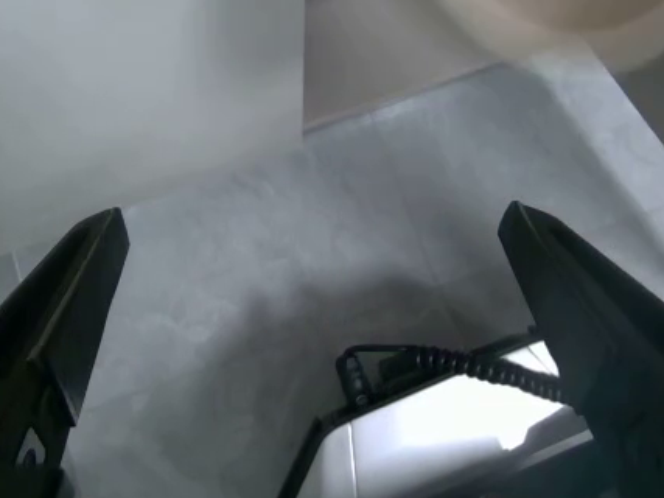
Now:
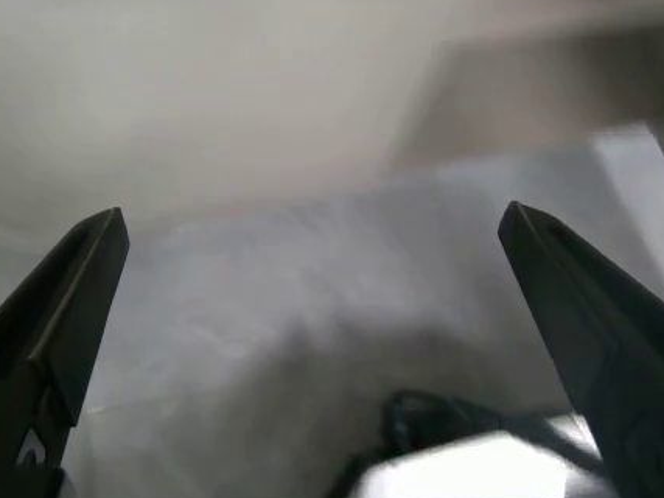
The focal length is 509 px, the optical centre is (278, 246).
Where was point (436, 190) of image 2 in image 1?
[377, 135]
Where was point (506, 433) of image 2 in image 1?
[463, 375]
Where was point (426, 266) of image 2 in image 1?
[379, 215]
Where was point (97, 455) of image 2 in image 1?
[75, 457]
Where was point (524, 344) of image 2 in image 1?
[489, 278]
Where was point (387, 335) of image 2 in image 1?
[349, 291]
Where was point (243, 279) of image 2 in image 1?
[193, 259]
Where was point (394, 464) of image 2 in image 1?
[353, 424]
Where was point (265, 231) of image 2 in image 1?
[208, 206]
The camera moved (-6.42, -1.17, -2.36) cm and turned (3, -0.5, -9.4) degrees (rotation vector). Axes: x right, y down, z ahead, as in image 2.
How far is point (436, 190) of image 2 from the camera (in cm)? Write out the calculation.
In image 1: (377, 135)
Lens distortion: small
Corrected for the turn = (377, 135) rotated by (-3, 0.5, 9.4) degrees = (395, 180)
Disparity in x = 395 - 436 = -41 px
Pixels from centre = 395 - 278 = 117 px
Depth = (focal length * move right - pixels from centre * move ahead) / disparity = (509 * (-6.42) - 117 * (-2.36)) / (-41) = (-3267.78 - (-276.12)) / (-41) = -2991.66 / (-41) = 73.0 cm
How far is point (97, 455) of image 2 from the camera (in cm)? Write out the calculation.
In image 1: (75, 457)
Lens distortion: small
Corrected for the turn = (75, 457) rotated by (-3, 0.5, 9.4) degrees = (41, 451)
Disparity in x = 41 - 97 = -56 px
Pixels from centre = 41 - 278 = -237 px
Depth = (focal length * move right - pixels from centre * move ahead) / disparity = (509 * (-6.42) - (-237) * (-2.36)) / (-56) = (-3267.78 - 559.32) / (-56) = -3827.1 / (-56) = 68.3 cm
